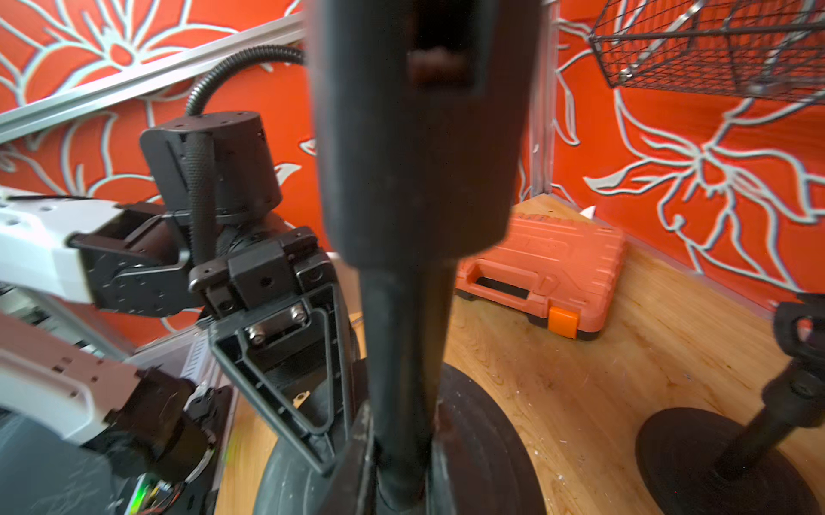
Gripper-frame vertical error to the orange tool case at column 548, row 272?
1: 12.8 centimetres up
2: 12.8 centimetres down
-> 2
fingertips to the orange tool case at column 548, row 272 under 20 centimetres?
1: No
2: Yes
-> 1
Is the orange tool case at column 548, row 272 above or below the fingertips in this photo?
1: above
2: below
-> 1
